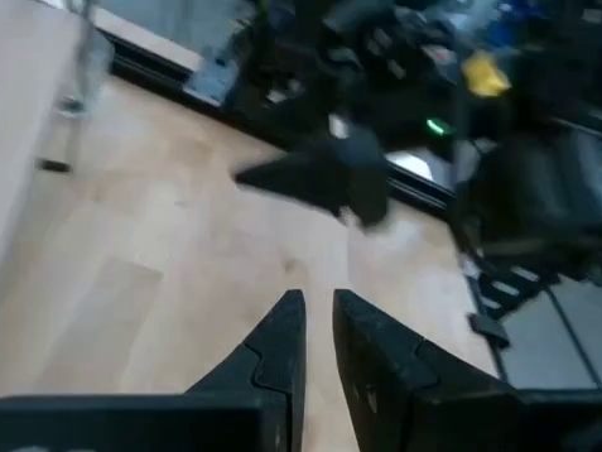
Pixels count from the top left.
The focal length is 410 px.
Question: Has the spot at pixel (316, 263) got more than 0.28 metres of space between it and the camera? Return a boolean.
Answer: True

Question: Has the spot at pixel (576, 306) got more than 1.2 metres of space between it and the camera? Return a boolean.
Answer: True

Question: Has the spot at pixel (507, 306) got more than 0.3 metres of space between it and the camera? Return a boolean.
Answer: True

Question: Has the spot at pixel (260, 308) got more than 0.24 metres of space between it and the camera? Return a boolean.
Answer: True

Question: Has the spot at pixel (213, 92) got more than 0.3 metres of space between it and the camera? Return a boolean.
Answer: True

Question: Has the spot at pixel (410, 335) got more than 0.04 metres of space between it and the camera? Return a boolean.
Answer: True

